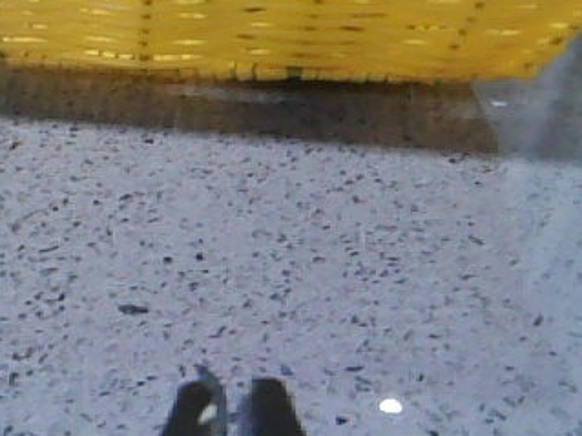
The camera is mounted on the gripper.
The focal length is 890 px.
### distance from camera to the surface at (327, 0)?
roughly 22.0 centimeters

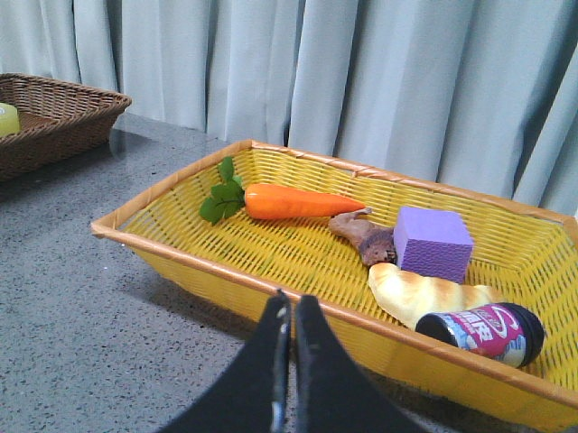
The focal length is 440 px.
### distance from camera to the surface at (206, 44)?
roughly 72.7 centimeters

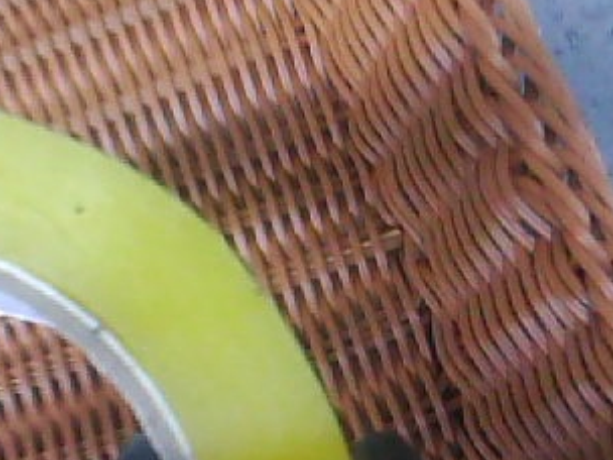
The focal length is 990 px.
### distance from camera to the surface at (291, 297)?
roughly 24.8 centimeters

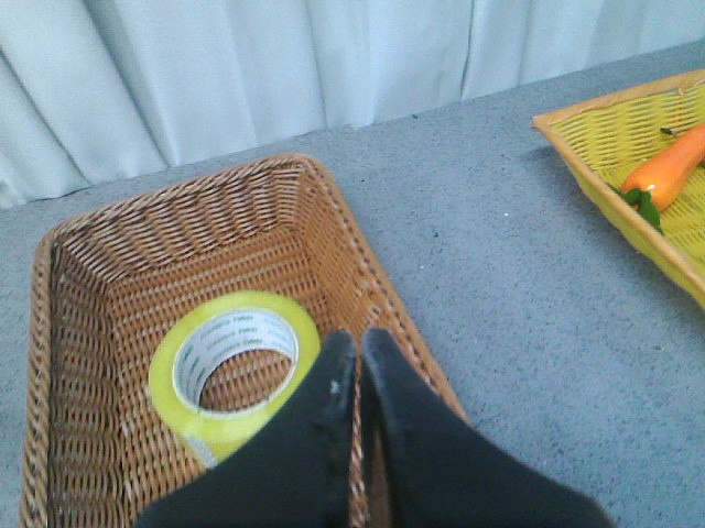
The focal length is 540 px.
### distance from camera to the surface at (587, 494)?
roughly 34.0 centimeters

